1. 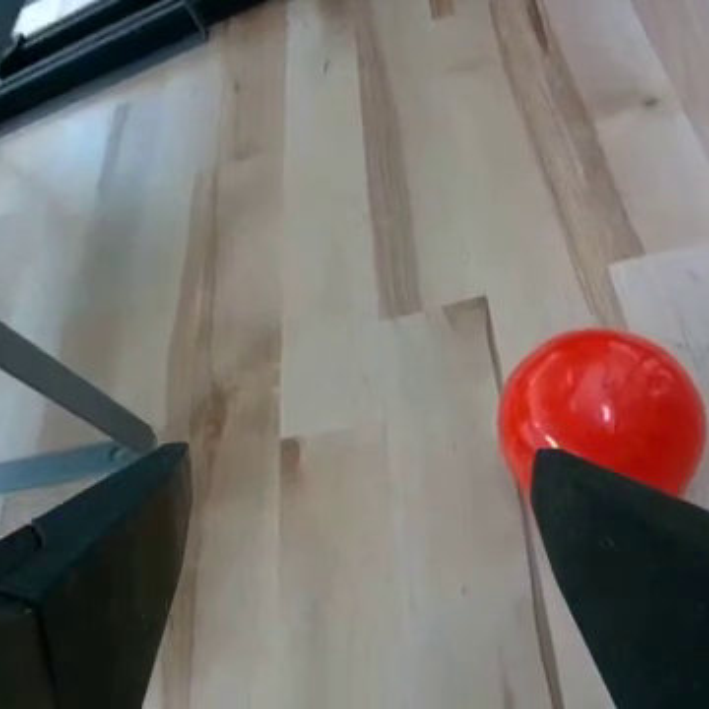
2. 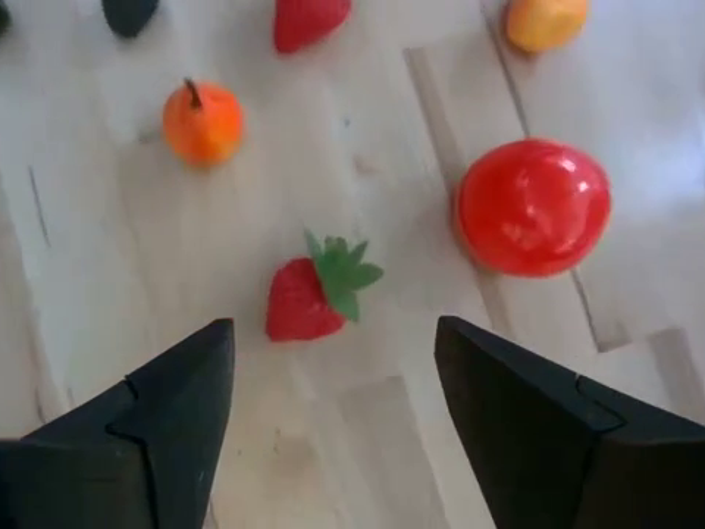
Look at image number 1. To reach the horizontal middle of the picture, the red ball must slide left.
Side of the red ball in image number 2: right.
